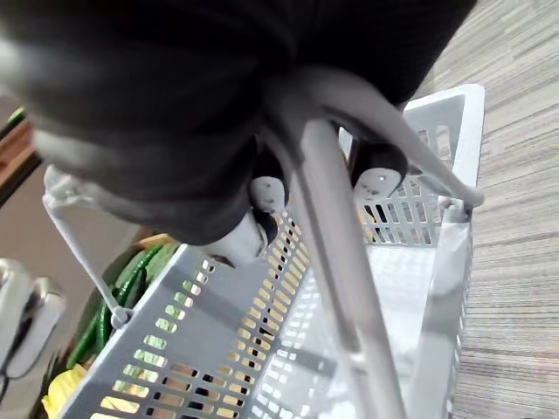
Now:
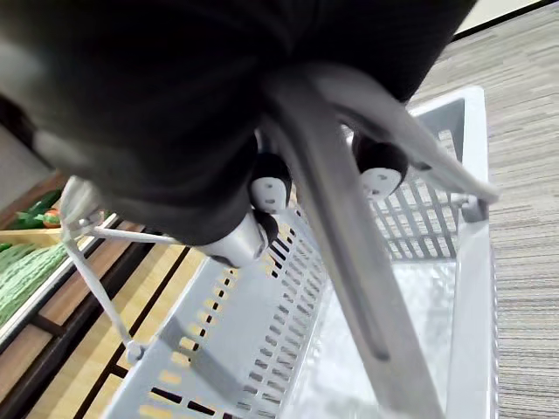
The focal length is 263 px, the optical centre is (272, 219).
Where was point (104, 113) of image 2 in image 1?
on the gripper
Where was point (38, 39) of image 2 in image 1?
on the gripper
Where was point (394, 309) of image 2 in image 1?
moved
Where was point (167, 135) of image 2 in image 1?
on the gripper
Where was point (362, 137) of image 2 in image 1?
on the gripper
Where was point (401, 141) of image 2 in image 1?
on the gripper
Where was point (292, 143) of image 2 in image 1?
on the gripper
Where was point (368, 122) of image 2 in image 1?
on the gripper
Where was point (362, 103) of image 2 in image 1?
on the gripper
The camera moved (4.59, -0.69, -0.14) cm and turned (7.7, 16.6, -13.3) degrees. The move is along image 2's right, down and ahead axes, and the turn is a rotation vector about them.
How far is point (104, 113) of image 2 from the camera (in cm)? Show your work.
In image 1: it moves with the camera, so can't triangulate
Estimated depth ≈ 4.8 cm
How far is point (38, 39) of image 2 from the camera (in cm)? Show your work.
In image 1: it moves with the camera, so can't triangulate
Estimated depth ≈ 3.9 cm
